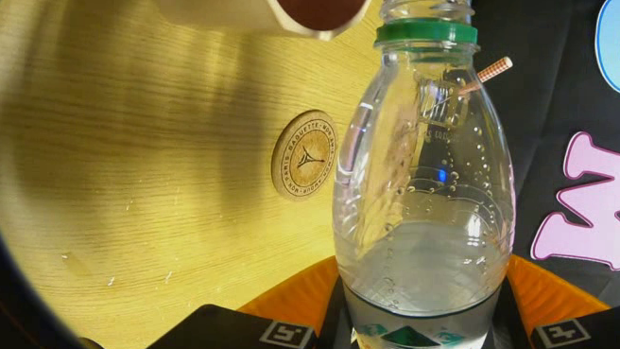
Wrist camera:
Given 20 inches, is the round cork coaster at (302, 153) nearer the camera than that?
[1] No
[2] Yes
2
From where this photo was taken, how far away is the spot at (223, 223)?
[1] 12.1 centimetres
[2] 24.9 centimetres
2
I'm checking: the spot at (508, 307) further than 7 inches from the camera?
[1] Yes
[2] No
2
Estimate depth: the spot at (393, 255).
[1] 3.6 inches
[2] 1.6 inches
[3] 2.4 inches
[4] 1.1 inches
1
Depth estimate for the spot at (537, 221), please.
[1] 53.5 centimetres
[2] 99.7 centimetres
1
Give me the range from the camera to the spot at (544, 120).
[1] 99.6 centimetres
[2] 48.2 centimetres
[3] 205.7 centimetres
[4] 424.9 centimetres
2
